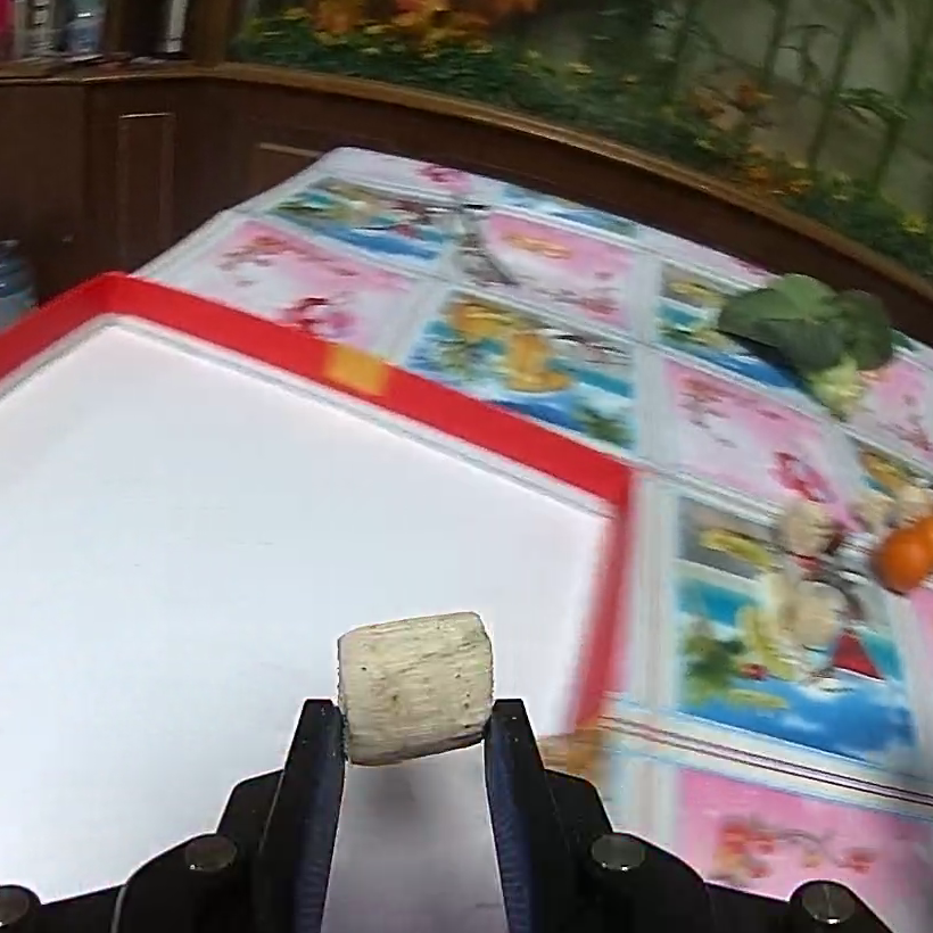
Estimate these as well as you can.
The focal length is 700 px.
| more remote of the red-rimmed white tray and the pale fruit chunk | The red-rimmed white tray. |
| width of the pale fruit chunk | 28mm. |
